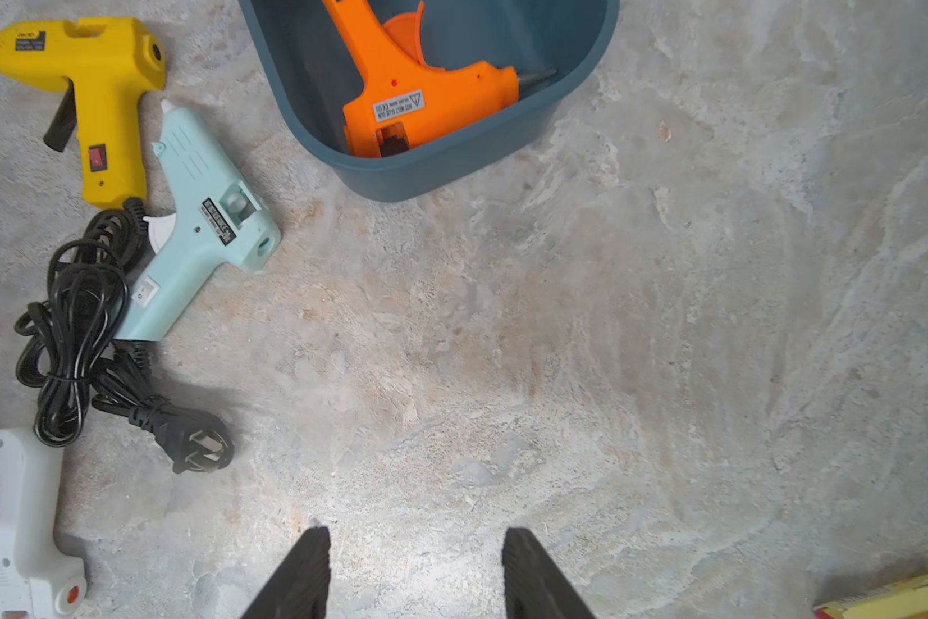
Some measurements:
(1) Which way is the white glue gun at (23,526), left or right of the gripper jaws? Answer in a sentence.
Solution: Relative to the end effector, the white glue gun at (23,526) falls on the left.
(2) How far is the orange glue gun at (405,87) from the end of the gripper fingers in centimeters? Reply in plain English.
Solution: Straight-line range from the fingertips to the orange glue gun at (405,87): 21.6 cm.
(3) After going 4 cm forward, am I still short of the white glue gun at (23,526)? Write 1 for yes and 0 for no.
Solution: 1
